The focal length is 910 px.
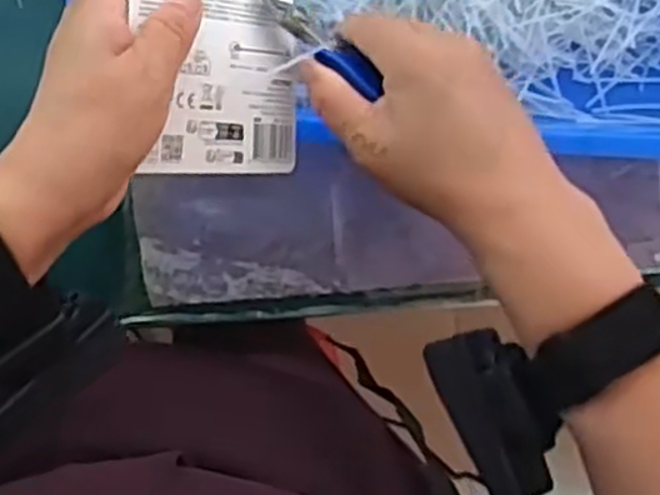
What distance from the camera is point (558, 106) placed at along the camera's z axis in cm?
58.4

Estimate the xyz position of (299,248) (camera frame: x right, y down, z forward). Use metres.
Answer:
(-0.022, -0.001, 0.583)

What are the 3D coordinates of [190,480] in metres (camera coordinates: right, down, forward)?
(-0.052, 0.081, 0.335)

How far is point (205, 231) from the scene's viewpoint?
1.886 ft

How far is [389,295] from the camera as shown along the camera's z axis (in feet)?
1.969

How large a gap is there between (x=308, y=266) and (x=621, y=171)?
0.206 metres

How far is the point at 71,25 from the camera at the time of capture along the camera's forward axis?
359mm

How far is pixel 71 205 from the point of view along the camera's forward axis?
342 mm

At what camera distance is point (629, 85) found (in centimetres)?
58.9

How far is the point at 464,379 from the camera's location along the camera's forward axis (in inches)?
16.16

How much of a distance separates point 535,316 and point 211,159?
152 millimetres

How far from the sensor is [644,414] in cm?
37.5

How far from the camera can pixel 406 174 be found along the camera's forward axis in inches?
15.76

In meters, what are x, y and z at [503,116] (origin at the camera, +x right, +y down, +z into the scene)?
(0.072, -0.058, 0.401)
